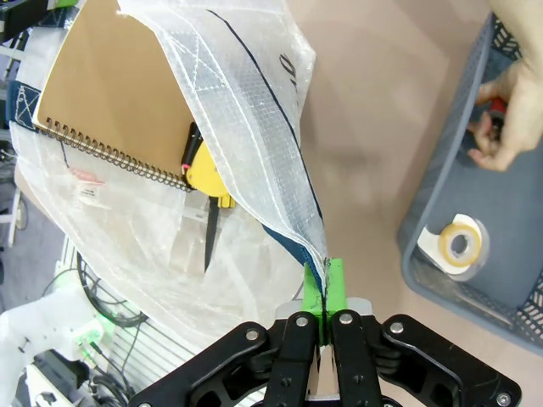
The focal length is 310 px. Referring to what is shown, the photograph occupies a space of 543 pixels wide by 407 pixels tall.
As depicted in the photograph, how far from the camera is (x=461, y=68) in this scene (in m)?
0.304

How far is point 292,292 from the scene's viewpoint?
35.6 centimetres

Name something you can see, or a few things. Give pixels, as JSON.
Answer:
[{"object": "tan spiral notebook", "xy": [119, 110]}]

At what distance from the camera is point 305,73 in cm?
33.3

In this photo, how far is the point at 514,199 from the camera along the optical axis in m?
0.284

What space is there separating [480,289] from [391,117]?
0.747 feet

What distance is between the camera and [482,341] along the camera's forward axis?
0.290 metres

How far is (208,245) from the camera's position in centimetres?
37.2

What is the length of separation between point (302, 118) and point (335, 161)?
0.217 feet

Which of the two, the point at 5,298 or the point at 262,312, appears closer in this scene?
the point at 262,312

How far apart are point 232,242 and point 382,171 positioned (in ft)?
0.638

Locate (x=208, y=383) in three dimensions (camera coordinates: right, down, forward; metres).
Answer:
(-0.018, 0.051, 0.082)

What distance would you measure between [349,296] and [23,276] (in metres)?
2.937

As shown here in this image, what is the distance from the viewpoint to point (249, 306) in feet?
1.202

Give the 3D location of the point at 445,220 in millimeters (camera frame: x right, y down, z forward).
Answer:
(199, 8, 306)

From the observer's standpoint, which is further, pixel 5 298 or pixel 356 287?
pixel 5 298

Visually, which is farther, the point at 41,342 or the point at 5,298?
the point at 5,298

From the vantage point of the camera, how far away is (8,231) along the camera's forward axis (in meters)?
2.173
